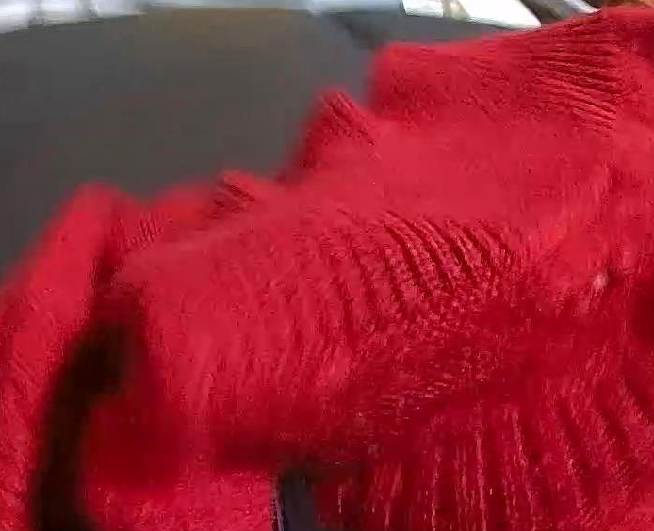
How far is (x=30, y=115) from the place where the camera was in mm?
327

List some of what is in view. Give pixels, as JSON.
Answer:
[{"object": "red ribbed knit sweater", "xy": [429, 330]}]

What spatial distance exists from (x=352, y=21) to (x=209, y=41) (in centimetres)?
16.9

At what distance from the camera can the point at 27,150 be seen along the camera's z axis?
0.979ft

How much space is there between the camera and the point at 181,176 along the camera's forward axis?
29.7cm

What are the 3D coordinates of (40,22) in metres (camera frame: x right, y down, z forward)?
(-0.263, -0.244, 0.476)

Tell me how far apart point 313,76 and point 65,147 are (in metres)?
0.195

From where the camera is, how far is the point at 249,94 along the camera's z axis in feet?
1.256

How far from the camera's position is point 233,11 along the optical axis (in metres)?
0.519

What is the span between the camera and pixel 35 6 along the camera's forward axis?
2.252 ft

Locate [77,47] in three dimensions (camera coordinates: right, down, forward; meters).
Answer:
(-0.193, -0.182, 0.415)

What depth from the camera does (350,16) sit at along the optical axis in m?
0.560

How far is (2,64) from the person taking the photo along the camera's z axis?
38.4cm
